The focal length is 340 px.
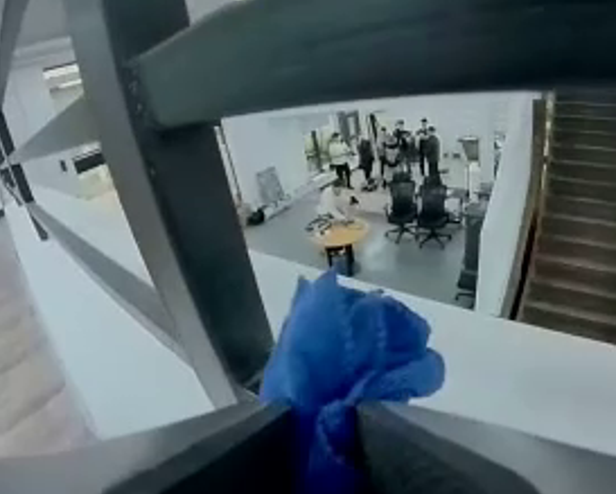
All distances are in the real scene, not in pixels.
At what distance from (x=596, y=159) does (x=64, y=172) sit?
323.76 inches

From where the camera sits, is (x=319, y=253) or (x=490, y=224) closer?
(x=490, y=224)

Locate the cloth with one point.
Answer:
(332,413)

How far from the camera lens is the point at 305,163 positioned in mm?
9650

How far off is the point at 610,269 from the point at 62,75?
8.807m

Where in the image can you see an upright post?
(188, 204)

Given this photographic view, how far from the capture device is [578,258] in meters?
3.038

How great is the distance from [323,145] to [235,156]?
3270mm

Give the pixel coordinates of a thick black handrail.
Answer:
(614,3)

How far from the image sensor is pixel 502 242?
7.545 feet

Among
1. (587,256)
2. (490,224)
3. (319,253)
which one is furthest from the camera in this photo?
(319,253)

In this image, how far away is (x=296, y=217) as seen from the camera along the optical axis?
8122 mm

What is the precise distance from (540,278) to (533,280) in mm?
79

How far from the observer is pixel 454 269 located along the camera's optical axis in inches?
200.81

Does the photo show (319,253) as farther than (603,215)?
Yes

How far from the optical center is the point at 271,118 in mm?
8540

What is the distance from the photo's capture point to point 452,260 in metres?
5.296

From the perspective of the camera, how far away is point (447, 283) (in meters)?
4.905

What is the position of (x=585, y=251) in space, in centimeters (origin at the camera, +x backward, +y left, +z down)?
(-302.6, -298.4, 7.5)

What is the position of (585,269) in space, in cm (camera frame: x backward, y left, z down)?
(-295.9, -291.7, 26.5)
